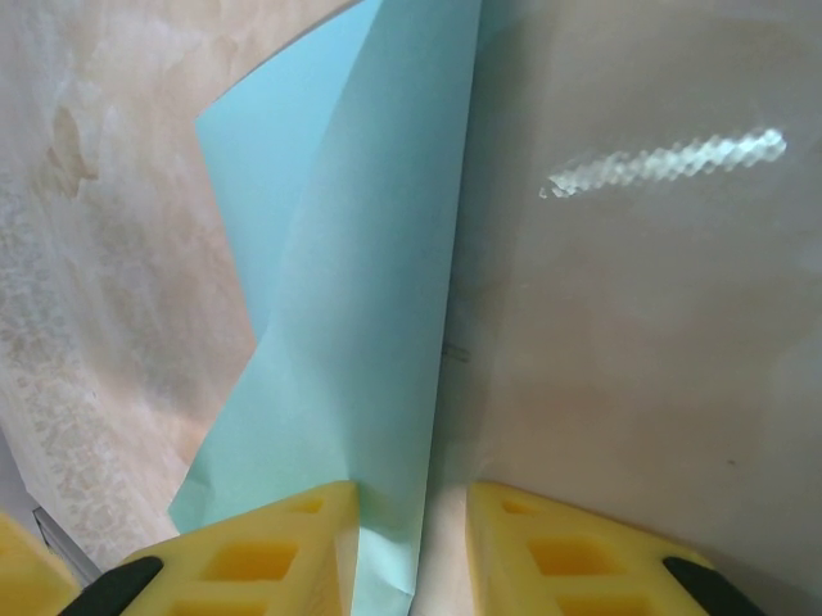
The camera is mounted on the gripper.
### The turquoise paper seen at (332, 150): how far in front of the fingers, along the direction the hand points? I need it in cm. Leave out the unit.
1.8

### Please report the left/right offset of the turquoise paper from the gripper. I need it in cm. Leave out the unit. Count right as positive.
-1.4

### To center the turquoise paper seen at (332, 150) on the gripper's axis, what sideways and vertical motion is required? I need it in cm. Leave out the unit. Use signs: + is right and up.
-1.4, 6.0

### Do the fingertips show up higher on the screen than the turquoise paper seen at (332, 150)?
no

